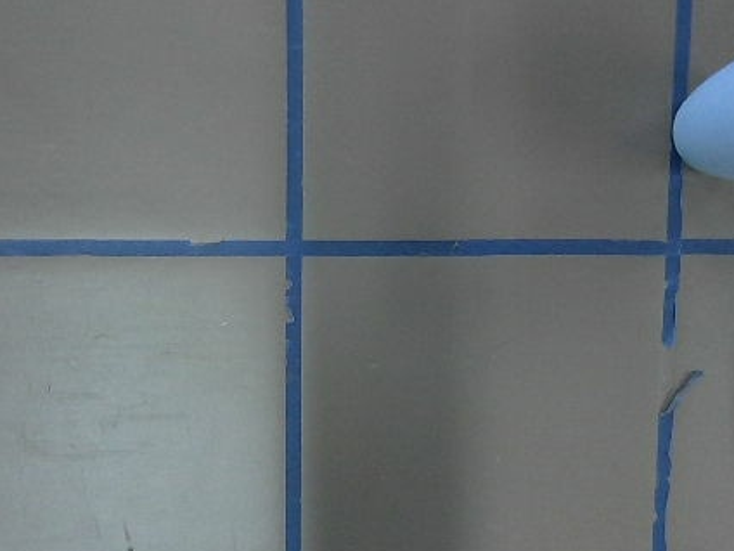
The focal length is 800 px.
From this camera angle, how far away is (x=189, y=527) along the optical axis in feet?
1.628

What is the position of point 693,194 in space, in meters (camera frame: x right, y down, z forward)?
(0.205, -0.050, 0.524)

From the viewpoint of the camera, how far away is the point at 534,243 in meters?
0.513

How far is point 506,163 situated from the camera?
1.670ft

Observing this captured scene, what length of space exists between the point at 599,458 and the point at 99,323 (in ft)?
1.083

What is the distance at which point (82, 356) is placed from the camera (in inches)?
19.05

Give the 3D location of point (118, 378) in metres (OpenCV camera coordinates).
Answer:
(-0.155, 0.064, 0.487)

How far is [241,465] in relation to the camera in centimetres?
49.8

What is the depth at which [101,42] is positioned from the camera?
1.566 feet

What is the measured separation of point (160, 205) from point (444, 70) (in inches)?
7.59

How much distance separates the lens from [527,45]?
507 millimetres

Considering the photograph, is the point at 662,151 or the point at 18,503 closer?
the point at 18,503

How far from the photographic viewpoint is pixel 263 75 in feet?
1.605

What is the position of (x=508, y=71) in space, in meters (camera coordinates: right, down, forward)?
(0.086, -0.125, 0.506)

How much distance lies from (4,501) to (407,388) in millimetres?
264

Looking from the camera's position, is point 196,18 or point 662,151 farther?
point 662,151

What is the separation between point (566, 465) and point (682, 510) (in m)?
0.084

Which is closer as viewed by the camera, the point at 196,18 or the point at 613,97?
the point at 196,18

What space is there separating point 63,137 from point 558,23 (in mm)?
310

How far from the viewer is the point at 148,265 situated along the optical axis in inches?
19.14

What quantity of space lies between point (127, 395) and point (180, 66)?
0.204 meters
